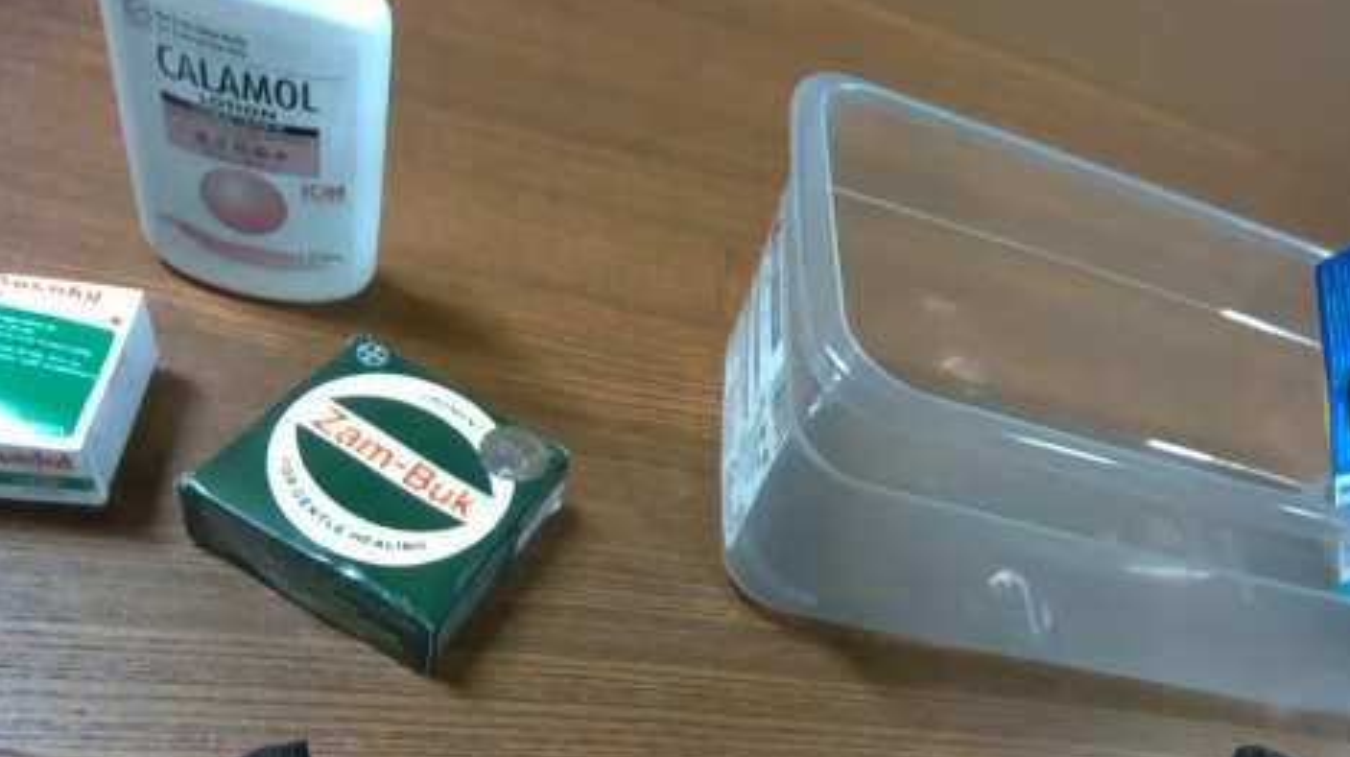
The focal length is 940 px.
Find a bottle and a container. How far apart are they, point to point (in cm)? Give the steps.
Bottle: pixel (248, 24), depth: about 20.7 cm
Container: pixel (1023, 470), depth: about 21.0 cm
Difference across the image: about 20.0 cm
Depth difference = 21.0 - 20.7 = 0.3 cm
Distance = sqrt(difference across the image^2 + depth difference^2) = sqrt(20.0^2 + 0.3^2) = 20.0 cm
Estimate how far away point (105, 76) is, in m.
0.306
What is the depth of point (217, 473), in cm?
20.6
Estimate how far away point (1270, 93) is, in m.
0.638
